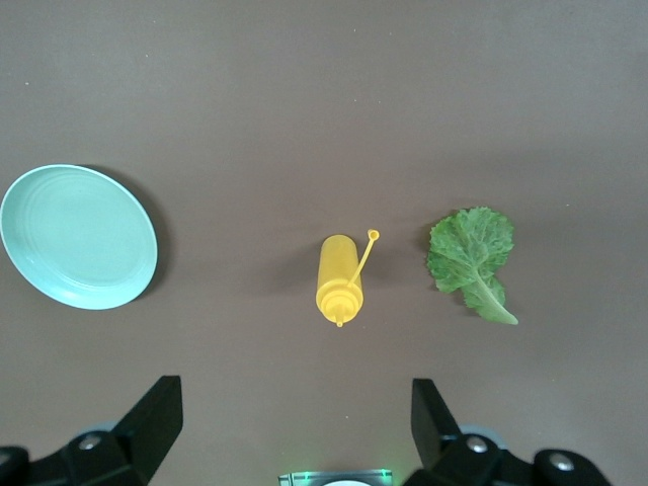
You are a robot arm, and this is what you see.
Which half, bottom or top, does the leaf occupy after the frame is given a three-quarter turn anticlockwise? Answer: bottom
Which horizontal direction in the image must a gripper holding the yellow squeeze bottle at <338, 298> go to deliver it to the leaf, right or left? Answer: right
